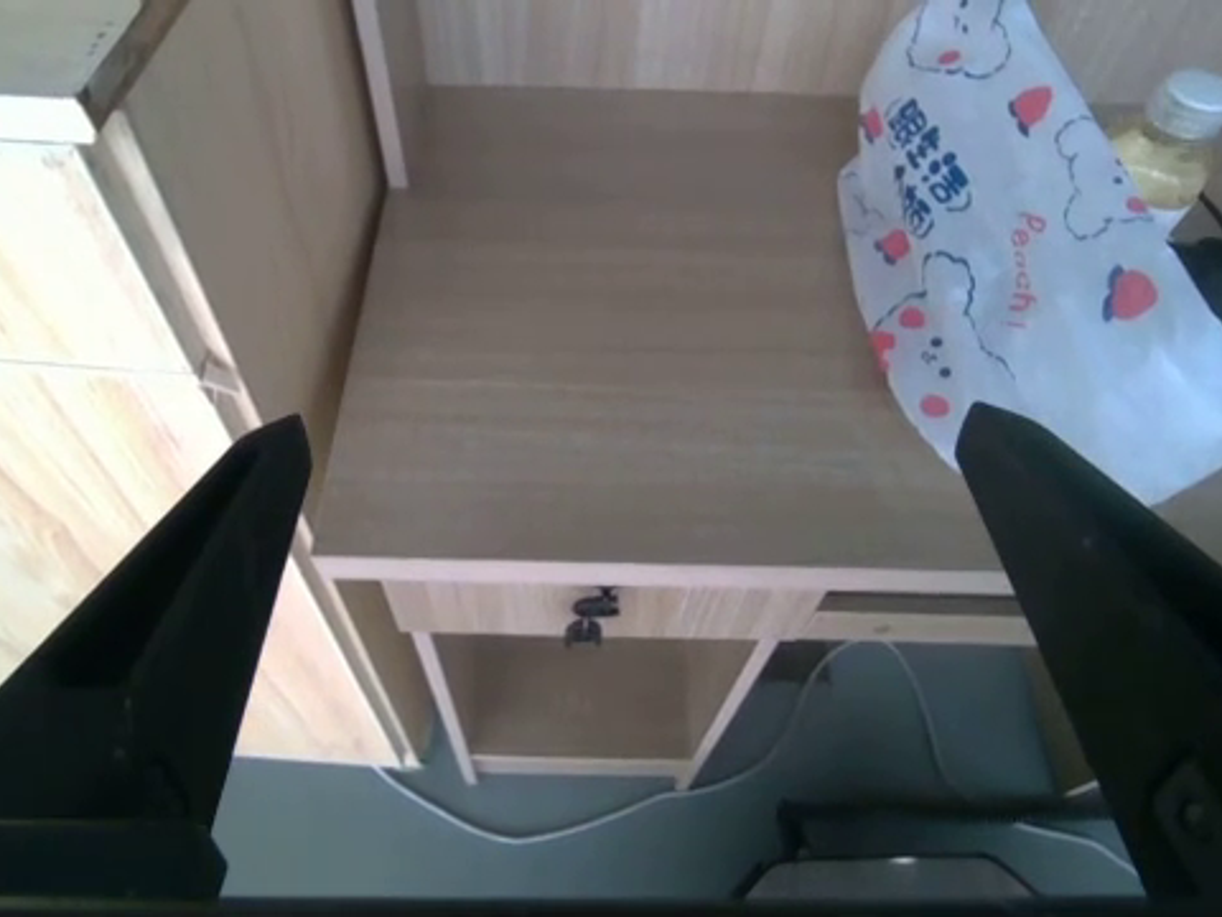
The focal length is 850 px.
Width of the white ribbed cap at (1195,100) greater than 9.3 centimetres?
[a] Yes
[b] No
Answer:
b
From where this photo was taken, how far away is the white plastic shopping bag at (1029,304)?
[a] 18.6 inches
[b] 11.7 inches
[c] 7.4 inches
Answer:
a
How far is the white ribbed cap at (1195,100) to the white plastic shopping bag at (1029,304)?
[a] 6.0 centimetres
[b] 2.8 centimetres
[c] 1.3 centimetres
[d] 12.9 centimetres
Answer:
d
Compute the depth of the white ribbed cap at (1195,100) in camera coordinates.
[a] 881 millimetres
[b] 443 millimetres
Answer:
b
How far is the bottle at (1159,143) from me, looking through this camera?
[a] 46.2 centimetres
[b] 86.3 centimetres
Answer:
a
